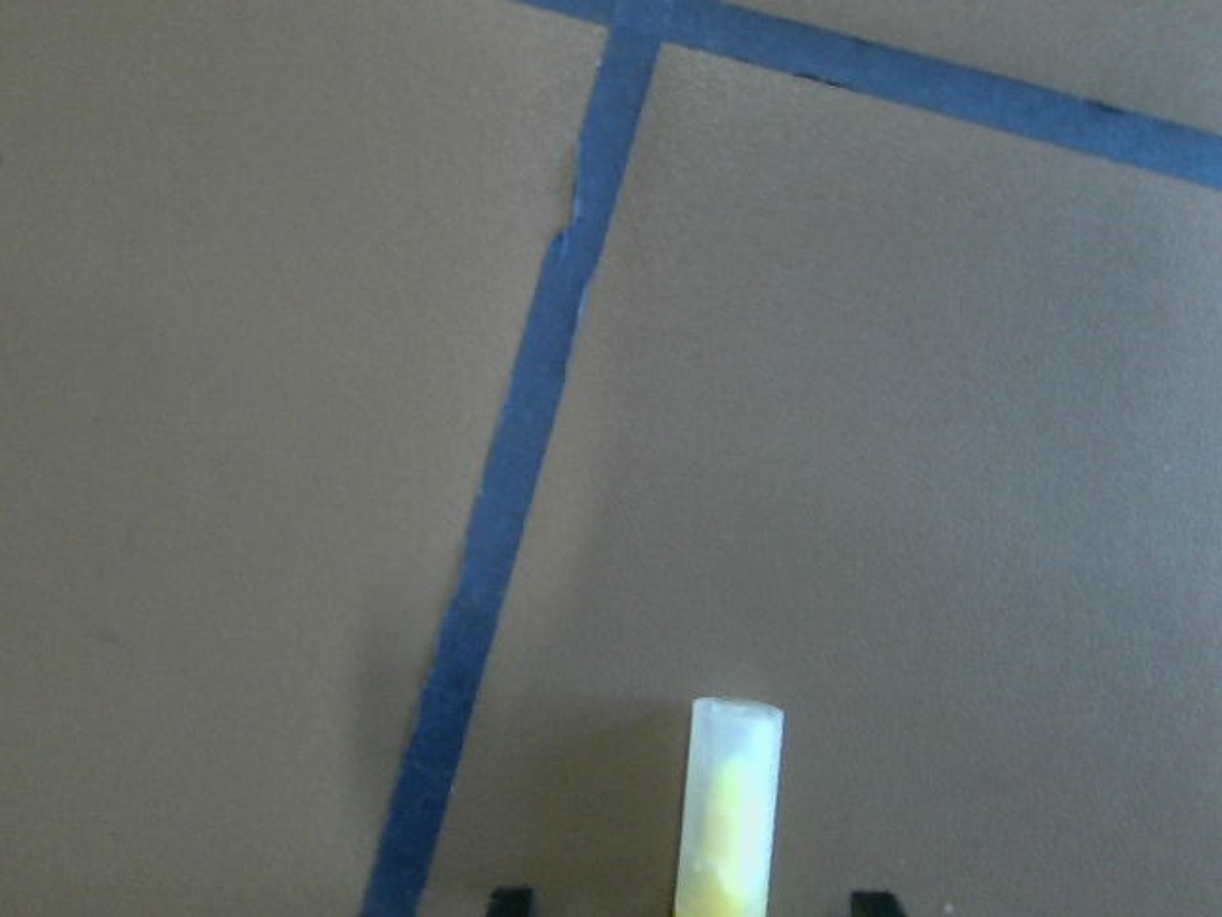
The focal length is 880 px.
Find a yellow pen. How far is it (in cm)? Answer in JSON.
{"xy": [736, 814], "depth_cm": 15.4}
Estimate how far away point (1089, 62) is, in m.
0.168
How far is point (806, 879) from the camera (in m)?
0.159
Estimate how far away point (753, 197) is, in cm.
16.6
